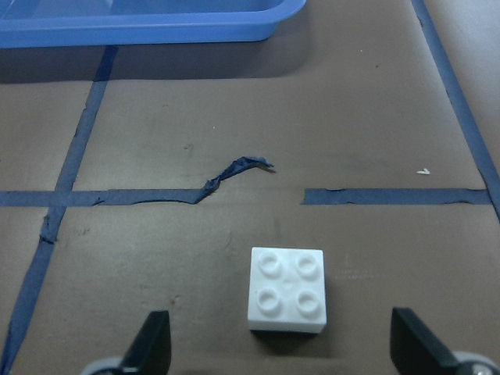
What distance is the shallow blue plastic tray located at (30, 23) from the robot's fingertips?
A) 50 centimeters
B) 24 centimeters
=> B) 24 centimeters
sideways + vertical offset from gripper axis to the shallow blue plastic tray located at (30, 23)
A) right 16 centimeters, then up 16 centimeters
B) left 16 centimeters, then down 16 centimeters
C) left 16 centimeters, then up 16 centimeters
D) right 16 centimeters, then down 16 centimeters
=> C) left 16 centimeters, then up 16 centimeters
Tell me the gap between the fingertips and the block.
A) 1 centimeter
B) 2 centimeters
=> B) 2 centimeters
